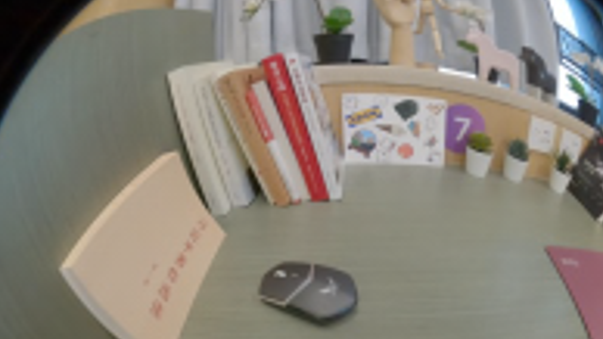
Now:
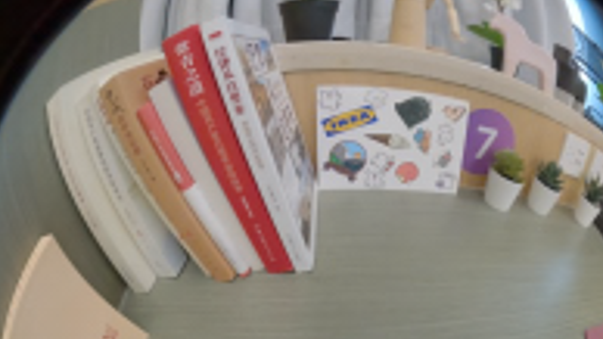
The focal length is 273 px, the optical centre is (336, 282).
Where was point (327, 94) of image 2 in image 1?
[349, 99]
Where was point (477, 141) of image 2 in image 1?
[455, 128]
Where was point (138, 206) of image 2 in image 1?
[231, 153]
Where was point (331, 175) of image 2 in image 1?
[352, 153]
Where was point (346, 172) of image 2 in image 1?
[363, 151]
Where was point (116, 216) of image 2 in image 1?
[213, 158]
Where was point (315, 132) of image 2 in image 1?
[341, 124]
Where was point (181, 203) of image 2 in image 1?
[264, 150]
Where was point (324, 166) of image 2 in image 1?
[348, 147]
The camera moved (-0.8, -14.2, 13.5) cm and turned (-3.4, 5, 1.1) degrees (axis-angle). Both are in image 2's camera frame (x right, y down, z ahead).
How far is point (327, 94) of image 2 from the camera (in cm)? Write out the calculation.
Match in image 1: (349, 99)
Lens distortion: too large to triangulate
Depth by eye ≈ 28.1 cm
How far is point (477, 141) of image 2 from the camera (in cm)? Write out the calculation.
Match in image 1: (455, 128)
Lens distortion: too large to triangulate
Depth by eye ≈ 32.9 cm
